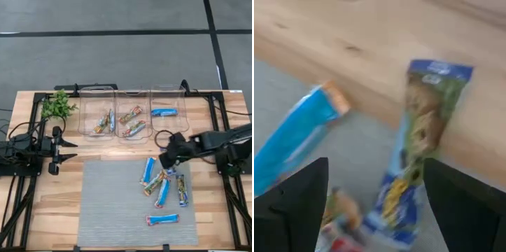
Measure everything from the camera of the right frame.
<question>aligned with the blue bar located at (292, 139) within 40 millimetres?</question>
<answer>no</answer>
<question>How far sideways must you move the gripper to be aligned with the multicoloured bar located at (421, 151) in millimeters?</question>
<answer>36 millimetres to the right</answer>
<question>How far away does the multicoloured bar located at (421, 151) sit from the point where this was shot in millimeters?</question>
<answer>161 millimetres</answer>
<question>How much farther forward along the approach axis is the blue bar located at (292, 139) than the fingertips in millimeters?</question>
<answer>80 millimetres</answer>
